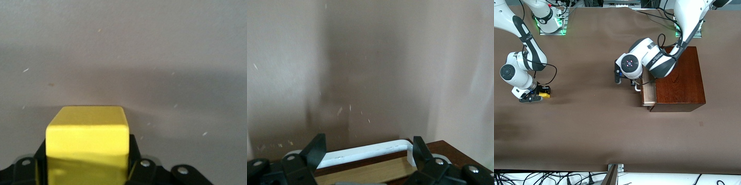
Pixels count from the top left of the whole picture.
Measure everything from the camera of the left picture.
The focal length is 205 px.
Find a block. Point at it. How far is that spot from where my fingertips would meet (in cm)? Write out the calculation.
Where the fingertips would meet: pixel (92, 145), depth ≈ 16.4 cm
Block: pixel (86, 141), depth ≈ 12.0 cm
Forward = object depth - fingertip depth = 12.0 - 16.4 = -4.4 cm
Right of the fingertips ≈ 0.0 cm
Down from the fingertips ≈ -1.8 cm
Straight-line distance = √(forward² + right² + down²) = √((-4.4)² + 0.0² + (-1.8)²) = 4.8 cm
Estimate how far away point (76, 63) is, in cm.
16.4
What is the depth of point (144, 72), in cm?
16.3
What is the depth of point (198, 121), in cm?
16.8
